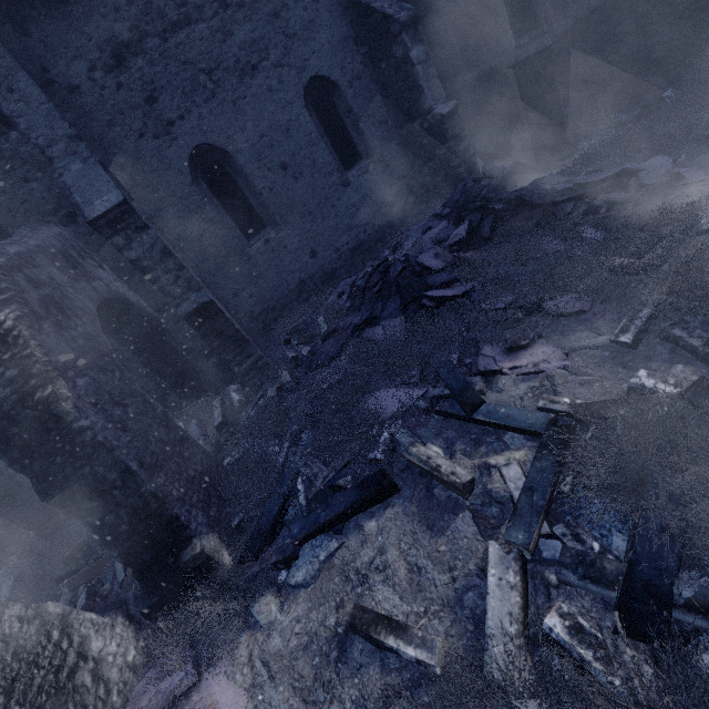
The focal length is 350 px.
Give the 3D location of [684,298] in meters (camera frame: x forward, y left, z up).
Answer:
(3.45, -3.20, 0.54)

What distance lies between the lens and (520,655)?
214 cm

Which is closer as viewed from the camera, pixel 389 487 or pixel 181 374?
pixel 389 487

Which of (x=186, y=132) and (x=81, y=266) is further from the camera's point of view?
(x=186, y=132)

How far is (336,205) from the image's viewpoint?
849 cm

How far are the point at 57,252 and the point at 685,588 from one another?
24.7ft

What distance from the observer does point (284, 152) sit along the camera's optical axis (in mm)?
7691

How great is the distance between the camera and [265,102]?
7281 millimetres

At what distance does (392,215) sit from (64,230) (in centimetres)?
687

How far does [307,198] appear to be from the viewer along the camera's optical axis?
8172 mm

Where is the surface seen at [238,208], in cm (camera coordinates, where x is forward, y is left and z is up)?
(781, 255, 321)

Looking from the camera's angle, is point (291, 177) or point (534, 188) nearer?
point (534, 188)

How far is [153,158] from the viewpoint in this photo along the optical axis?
677cm

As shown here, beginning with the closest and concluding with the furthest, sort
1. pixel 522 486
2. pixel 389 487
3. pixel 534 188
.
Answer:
1. pixel 522 486
2. pixel 389 487
3. pixel 534 188

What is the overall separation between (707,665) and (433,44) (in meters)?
11.1

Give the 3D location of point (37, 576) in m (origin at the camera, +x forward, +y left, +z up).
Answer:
(5.57, 4.98, -3.49)

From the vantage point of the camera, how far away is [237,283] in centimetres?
805

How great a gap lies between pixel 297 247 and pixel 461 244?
384 centimetres

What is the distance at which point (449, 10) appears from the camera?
829cm

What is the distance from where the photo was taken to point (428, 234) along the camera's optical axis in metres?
7.71

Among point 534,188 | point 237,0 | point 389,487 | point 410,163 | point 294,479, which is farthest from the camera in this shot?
point 410,163

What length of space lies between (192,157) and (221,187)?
72cm

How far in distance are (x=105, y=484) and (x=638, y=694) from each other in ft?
13.9
